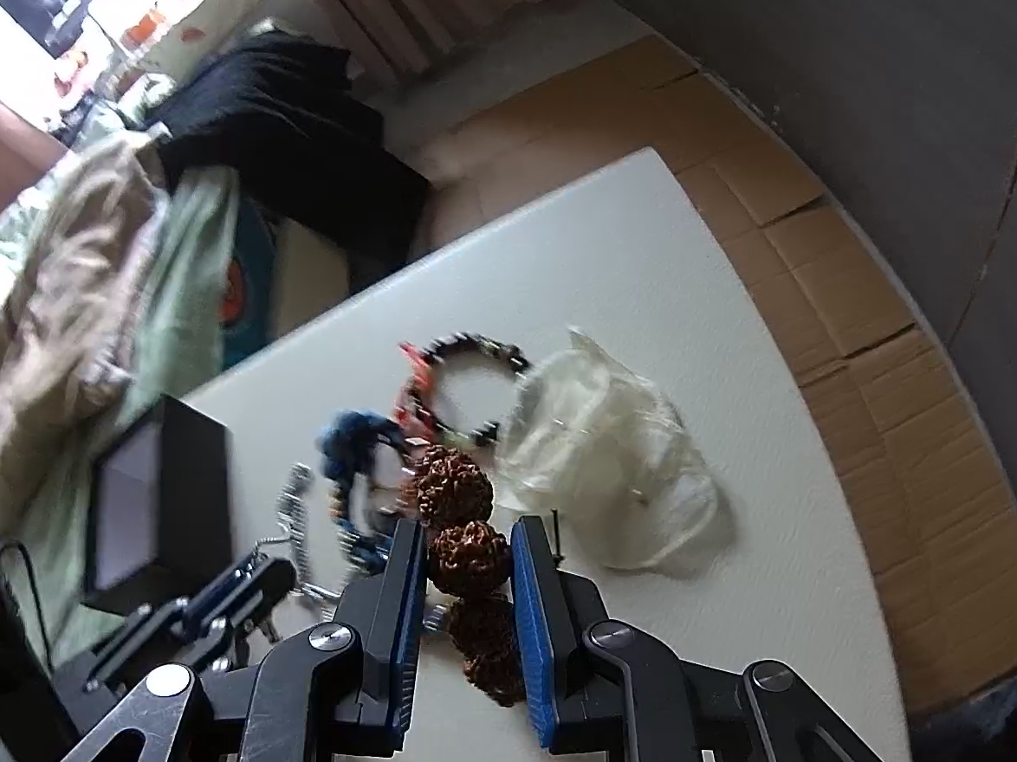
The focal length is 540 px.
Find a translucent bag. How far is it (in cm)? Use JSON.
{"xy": [593, 443], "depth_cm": 19.1}
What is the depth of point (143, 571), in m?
0.242
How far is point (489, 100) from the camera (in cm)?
117.4
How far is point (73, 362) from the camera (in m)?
0.469
